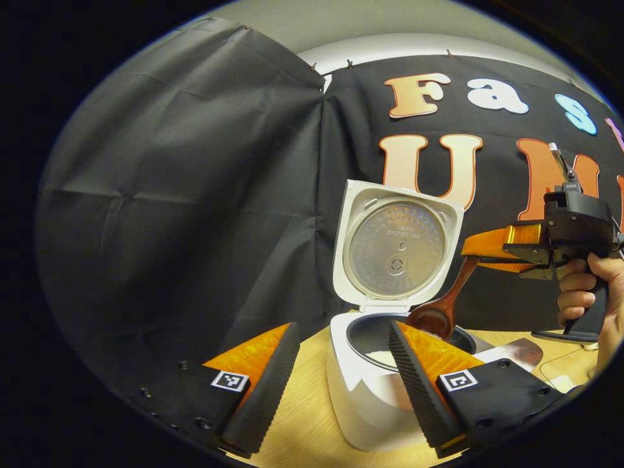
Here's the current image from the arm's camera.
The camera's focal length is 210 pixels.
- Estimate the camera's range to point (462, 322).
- about 0.461 m
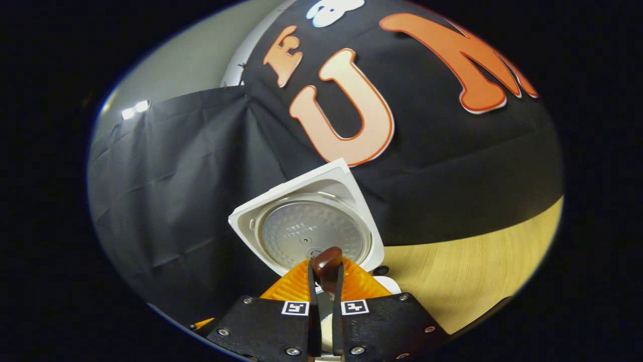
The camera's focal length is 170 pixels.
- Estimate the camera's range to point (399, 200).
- about 0.372 m
